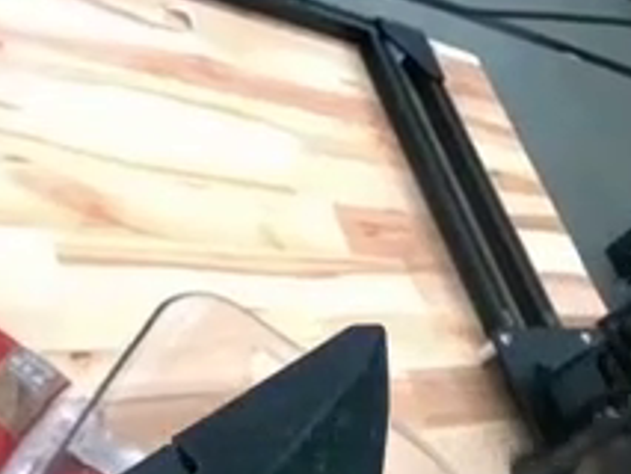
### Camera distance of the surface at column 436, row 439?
Around 632 mm.

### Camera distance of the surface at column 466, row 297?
Around 750 mm.

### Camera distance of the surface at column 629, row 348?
Around 636 mm.

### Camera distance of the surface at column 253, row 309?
Around 589 mm.

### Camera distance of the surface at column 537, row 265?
Around 826 mm.

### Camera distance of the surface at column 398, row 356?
Around 656 mm.

